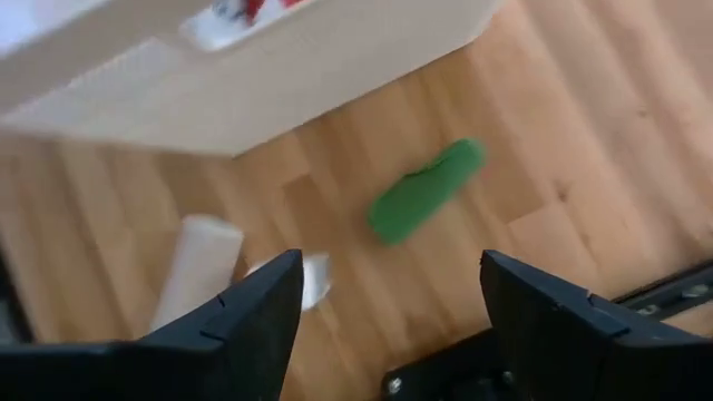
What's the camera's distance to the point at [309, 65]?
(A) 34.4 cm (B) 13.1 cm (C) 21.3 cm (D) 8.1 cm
C

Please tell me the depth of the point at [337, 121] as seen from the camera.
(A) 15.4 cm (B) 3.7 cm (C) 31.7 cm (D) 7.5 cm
C

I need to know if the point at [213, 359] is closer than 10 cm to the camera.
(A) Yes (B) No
A

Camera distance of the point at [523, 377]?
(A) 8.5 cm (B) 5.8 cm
A

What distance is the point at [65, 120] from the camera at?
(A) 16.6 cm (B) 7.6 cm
A

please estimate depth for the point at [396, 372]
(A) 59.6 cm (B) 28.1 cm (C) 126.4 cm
B

